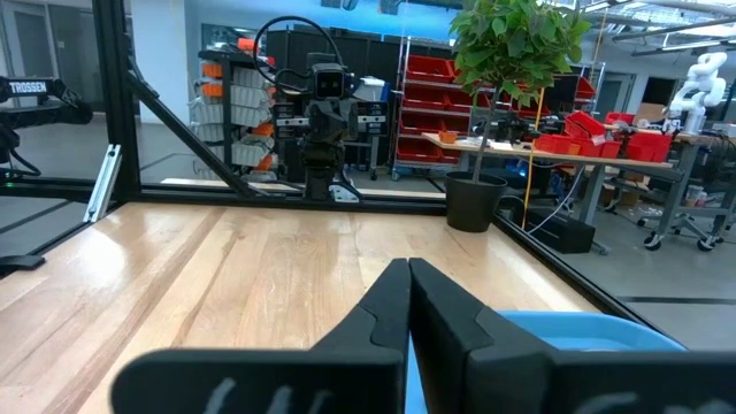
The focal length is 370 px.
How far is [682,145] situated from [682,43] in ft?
9.717

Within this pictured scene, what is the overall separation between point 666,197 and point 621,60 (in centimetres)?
262.5

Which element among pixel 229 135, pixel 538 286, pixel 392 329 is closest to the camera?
pixel 392 329

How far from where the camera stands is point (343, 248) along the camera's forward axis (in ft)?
1.891

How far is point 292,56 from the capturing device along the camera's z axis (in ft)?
10.566

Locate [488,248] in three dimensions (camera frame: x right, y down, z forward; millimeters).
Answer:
(202, 65, 632)

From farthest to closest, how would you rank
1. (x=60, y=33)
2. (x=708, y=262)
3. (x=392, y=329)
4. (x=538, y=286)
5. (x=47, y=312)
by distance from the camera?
(x=60, y=33) → (x=708, y=262) → (x=538, y=286) → (x=47, y=312) → (x=392, y=329)

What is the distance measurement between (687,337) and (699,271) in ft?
3.776

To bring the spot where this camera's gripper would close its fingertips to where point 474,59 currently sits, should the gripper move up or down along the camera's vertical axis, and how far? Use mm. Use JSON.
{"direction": "up", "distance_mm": 256}

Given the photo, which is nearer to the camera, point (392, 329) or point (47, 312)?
point (392, 329)

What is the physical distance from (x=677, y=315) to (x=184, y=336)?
8.692ft

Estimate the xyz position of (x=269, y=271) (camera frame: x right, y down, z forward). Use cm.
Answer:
(-12.9, 7.9, 48.3)

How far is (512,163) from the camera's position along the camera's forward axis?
3575mm

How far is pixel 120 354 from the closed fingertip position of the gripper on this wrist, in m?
0.326

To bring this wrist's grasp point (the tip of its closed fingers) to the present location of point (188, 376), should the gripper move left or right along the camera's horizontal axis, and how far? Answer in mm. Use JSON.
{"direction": "left", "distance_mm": 28}

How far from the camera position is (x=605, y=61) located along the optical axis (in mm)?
4775

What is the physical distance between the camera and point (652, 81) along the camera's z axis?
4.759m

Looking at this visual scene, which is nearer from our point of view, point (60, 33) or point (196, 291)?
point (196, 291)

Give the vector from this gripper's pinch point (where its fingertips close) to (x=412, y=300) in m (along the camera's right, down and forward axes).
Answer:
(-0.001, 0.001, -0.027)

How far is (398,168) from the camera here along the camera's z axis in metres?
4.222

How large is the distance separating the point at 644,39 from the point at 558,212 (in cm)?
326.6

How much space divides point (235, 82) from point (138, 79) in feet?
6.321

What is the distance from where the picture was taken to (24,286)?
0.402 metres

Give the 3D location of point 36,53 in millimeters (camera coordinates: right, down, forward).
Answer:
(-3548, -1678, 3945)

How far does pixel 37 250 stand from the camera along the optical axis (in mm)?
475

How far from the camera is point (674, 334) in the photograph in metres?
1.918

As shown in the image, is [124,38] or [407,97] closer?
[124,38]
